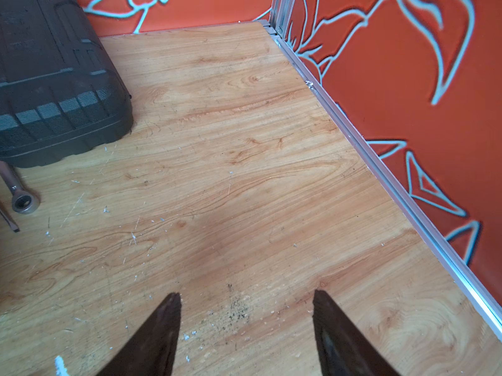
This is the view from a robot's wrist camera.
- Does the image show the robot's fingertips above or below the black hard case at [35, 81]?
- The robot's fingertips appear below the black hard case at [35, 81] in the image.
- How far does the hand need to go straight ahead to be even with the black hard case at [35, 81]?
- 15.8 cm from the fingertips.
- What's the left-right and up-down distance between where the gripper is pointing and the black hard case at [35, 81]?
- The offset is 20.7 cm to the left and 7.9 cm up.
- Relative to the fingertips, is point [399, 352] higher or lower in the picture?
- Point [399, 352] is lower in the picture.
